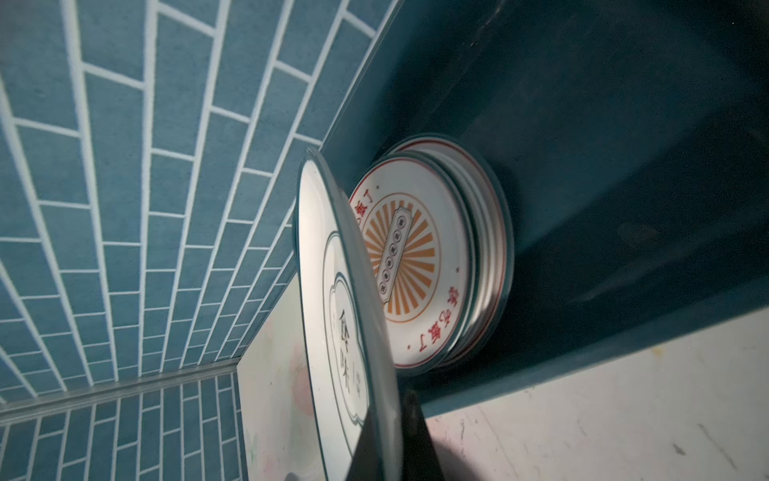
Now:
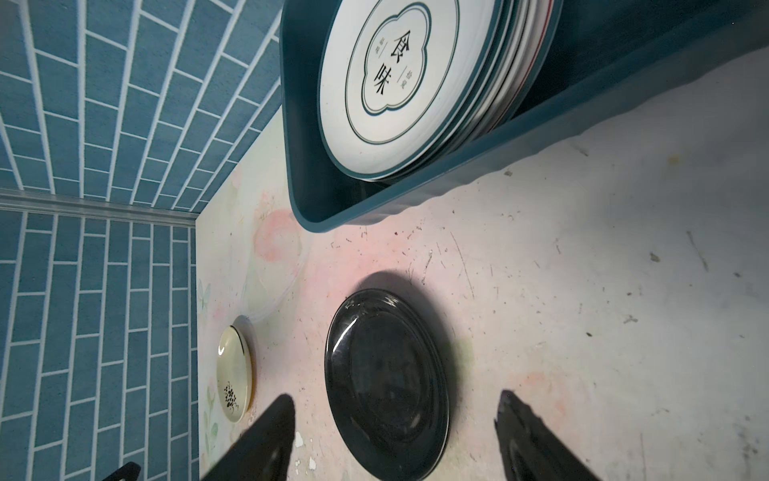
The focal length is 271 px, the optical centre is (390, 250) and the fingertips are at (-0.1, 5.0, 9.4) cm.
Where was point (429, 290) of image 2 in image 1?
[471, 463]
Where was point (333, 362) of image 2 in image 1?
out of view
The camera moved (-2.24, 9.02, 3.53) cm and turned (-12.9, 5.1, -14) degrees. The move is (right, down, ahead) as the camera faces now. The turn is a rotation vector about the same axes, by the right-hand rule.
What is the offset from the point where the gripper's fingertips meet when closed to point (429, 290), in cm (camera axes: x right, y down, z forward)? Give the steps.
In image 1: (471, 463)
Lens distortion: small, but non-square pixels can throw off triangulation
Estimated depth ≈ 22.9 cm
Right of the camera ≈ 3.3 cm
Down from the camera ≈ 3.1 cm
From the fingertips = (right, down, depth) - fingertips = (3.3, 3.1, 22.9) - (-0.1, 5.0, 9.4) = (3.4, -1.9, 13.5) cm
Between the fingers? no
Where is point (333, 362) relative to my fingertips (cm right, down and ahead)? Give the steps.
In image 1: out of view, so can't triangulate
Estimated depth ≈ 28.8 cm
Right of the camera ≈ -6.0 cm
Down from the camera ≈ 11.1 cm
From the fingertips = (right, down, depth) - fingertips = (-6.0, 11.1, 28.8) - (-0.1, 5.0, 9.4) = (-5.9, 6.1, 19.4) cm
Between the fingers? no
